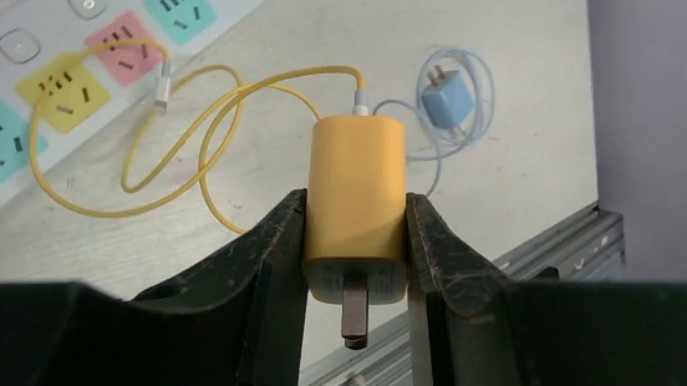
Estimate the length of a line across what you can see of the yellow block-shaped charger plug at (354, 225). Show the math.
True size ≈ 6.1 cm
Opposite edges: (354, 116), (354, 348)
Size in pixels = 348 - 116 = 232 px
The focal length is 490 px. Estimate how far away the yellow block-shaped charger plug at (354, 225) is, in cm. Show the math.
Distance = focal length · true size / size in pixels = 490 · 6.1 / 232 = 12.9 cm
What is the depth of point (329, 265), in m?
0.122
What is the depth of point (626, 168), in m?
0.739
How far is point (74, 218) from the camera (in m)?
0.301
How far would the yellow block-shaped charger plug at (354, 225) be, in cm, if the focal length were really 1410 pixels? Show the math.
Distance = focal length · true size / size in pixels = 1410 · 6.1 / 232 = 37.1 cm
